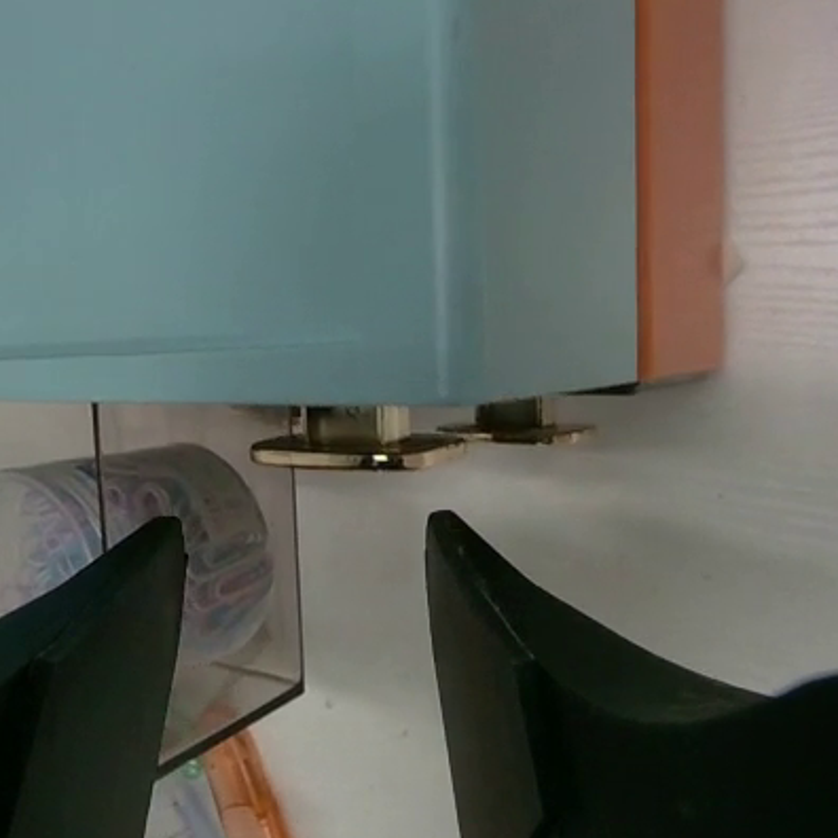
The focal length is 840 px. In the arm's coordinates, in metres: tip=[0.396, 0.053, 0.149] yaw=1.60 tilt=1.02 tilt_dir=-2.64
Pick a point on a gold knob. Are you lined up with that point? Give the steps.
Gold knob: pixel (352, 451)
Going straight down, the gripper lands at: (567, 481)
Error right in the picture ≈ 0.008 m, after correcting for the viewing angle (in raw pixels, the point is left of the landing spot)
Error up in the picture ≈ 0.014 m
Picture right, in the arm's axes = (cos(yaw), sin(yaw)) = (cos(1.60), sin(1.60)) = (-0.029, 1.000)
Picture up, in the arm's axes = (-sin(yaw), cos(yaw)) = (-1.000, -0.029)
Move = error right × picture right + error up × picture up = 0.008 × (-0.029, 1.000) + 0.014 × (-1.000, -0.029) = (-0.014, 0.008) m
Target = tip + move = (0.396, 0.053) + (-0.014, 0.008) = (0.382, 0.061) m
Distance to move = √((-0.014)² + 0.008²) = 0.016 m
Lined up (within 0.02 m)? 0.016 < 0.02, so yes
